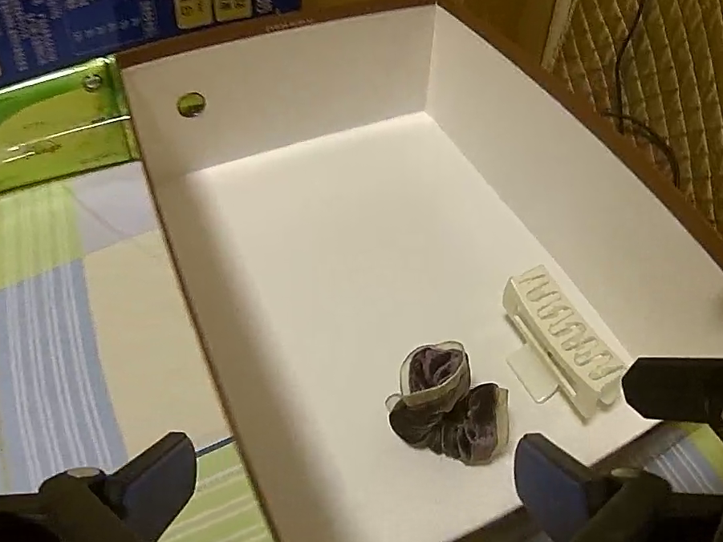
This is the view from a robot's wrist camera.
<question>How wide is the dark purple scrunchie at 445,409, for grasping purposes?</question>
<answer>~2.3 inches</answer>
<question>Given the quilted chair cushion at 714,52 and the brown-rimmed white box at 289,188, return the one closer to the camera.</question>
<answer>the brown-rimmed white box</answer>
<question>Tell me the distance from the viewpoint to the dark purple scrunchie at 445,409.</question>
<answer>~11.0 inches</answer>
